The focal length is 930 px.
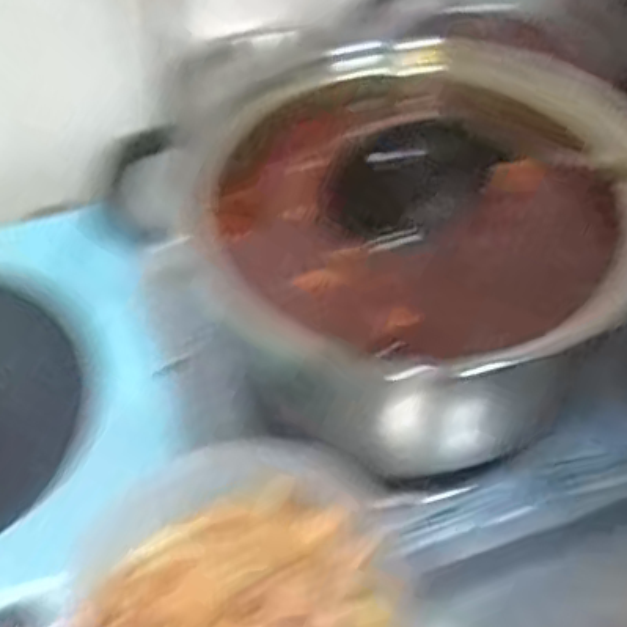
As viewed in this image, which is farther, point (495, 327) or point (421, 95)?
point (421, 95)

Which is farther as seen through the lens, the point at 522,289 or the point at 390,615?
the point at 522,289

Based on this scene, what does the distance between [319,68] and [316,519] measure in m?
0.325

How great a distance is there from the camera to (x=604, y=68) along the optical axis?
76.9cm

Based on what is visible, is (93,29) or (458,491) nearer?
(458,491)

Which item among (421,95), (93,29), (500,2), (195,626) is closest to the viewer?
(195,626)

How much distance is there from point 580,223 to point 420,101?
0.176m

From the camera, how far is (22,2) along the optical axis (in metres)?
0.673

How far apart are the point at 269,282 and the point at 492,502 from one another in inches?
7.58

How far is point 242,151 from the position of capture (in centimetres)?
57.7

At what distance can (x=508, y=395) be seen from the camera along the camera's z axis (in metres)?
0.542

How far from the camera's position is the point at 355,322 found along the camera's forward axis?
53.1cm

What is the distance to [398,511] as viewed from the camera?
560mm

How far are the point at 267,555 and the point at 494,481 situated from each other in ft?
0.729

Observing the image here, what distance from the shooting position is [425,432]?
21.67 inches

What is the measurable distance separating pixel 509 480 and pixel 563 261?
0.151 m

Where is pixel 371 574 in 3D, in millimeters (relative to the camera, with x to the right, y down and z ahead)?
(24, 108, 381)

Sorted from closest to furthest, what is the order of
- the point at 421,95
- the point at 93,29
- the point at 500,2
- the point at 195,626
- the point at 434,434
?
the point at 195,626, the point at 434,434, the point at 421,95, the point at 93,29, the point at 500,2

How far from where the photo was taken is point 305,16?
78.2 cm

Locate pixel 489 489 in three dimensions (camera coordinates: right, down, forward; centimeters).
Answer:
(10.7, 10.7, 56.5)

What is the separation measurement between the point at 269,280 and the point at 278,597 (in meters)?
0.219

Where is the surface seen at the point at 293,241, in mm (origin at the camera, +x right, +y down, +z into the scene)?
(-12, -43, 552)

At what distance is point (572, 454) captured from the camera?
576mm
